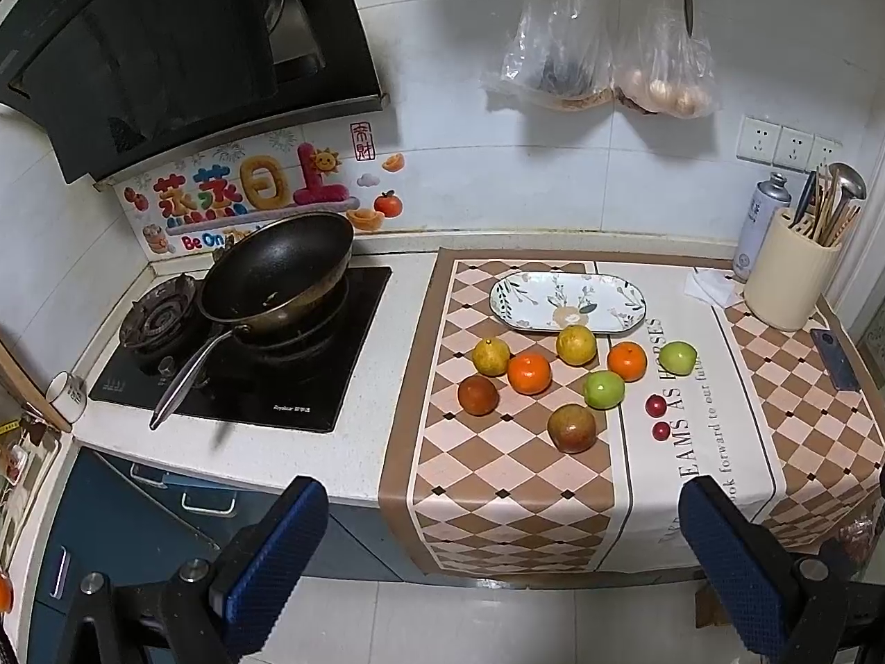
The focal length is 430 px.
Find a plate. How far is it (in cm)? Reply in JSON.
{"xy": [527, 301], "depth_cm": 76.8}
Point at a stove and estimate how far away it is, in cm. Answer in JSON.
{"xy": [289, 379], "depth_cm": 66.1}
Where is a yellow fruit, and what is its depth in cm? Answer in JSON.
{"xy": [574, 342], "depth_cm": 64.1}
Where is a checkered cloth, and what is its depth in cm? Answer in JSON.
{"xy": [497, 501], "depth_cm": 52.1}
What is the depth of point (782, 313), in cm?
68.5
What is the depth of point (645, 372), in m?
0.66
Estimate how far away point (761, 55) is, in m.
0.52
